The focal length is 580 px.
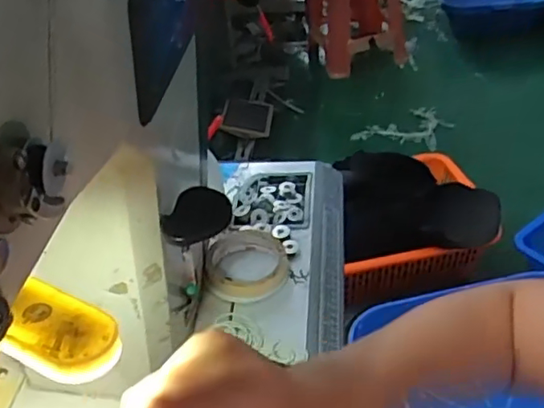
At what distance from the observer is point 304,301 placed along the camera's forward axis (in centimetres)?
62.1

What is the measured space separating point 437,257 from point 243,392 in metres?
1.296

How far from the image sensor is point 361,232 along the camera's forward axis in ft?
4.850

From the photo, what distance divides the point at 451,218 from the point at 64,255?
1234 millimetres

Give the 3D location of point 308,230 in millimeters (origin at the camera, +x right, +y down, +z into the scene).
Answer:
(44, 32, 706)

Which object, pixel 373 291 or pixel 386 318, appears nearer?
pixel 386 318

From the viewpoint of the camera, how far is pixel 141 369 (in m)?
0.496

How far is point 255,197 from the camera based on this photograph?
0.755 meters

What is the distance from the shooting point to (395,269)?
1512 millimetres

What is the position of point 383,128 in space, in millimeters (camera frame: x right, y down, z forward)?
(430, -293, 2236)

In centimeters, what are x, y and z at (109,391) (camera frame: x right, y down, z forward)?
(-14.4, 16.7, 51.8)

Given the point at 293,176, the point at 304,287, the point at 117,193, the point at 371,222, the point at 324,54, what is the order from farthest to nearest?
1. the point at 324,54
2. the point at 371,222
3. the point at 293,176
4. the point at 304,287
5. the point at 117,193

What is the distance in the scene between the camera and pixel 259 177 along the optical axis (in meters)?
0.797

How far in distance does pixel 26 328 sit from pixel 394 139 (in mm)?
2020

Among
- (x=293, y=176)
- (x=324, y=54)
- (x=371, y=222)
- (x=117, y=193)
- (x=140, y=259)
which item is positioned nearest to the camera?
(x=117, y=193)

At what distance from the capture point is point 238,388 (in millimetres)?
250

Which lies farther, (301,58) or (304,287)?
(301,58)

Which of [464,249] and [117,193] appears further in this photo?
[464,249]

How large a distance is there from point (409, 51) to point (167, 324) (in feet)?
8.002

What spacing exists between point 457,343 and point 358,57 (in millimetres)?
2361

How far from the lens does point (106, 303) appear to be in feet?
1.472

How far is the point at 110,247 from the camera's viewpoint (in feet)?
1.348

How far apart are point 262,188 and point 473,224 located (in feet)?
2.853
